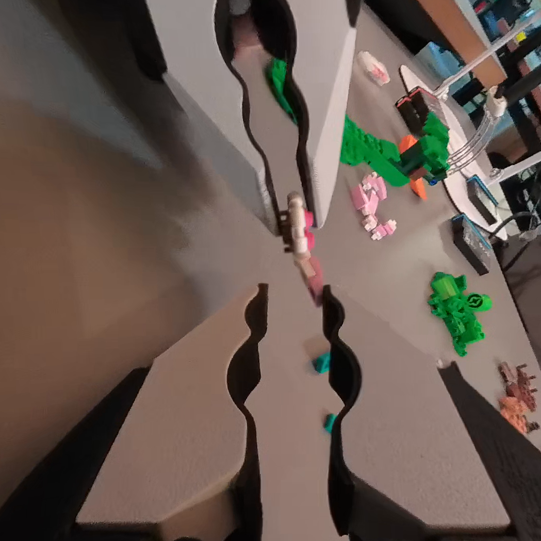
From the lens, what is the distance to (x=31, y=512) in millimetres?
64

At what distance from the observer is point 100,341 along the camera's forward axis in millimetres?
133

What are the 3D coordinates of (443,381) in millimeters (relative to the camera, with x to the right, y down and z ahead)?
(38, 25, 86)

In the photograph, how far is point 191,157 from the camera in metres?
0.204

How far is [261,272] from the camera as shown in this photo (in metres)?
0.198

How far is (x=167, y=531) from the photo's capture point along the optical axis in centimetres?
6.0

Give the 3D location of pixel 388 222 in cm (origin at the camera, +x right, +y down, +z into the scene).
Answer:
(8.6, -3.2, 30.2)

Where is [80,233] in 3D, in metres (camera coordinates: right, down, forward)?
(-0.063, -0.010, 0.147)

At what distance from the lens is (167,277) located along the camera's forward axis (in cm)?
16.2

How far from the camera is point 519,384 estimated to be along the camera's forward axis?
350mm

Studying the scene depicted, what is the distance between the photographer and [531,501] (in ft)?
0.195

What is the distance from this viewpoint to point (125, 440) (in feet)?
0.250

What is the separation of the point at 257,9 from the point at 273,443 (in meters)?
0.169
